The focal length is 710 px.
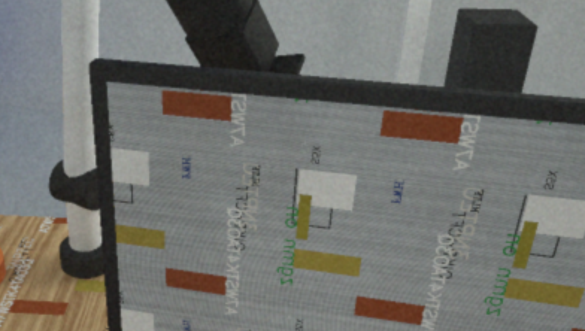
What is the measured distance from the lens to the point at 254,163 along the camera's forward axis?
34.1 cm

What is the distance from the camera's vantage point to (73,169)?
2.655 ft

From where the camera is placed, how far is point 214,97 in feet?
1.077

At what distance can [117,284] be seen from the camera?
384 millimetres

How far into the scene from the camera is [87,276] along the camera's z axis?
857mm

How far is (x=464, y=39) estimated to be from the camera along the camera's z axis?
77.45 inches

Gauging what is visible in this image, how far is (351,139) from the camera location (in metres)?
0.329
